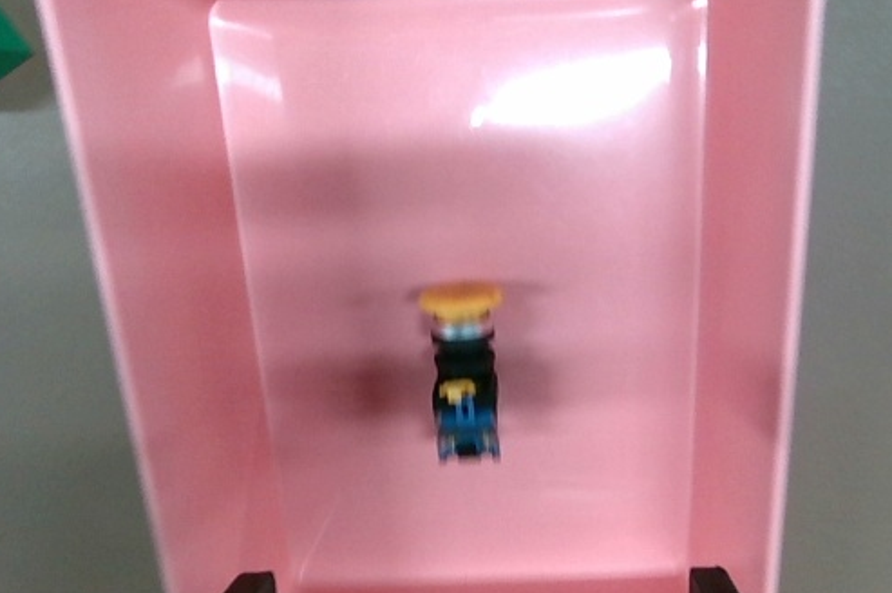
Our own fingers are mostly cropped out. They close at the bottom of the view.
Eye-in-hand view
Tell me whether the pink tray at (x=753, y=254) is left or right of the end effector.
Right
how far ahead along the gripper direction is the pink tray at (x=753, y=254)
11.9 centimetres
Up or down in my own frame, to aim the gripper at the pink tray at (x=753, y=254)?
Up
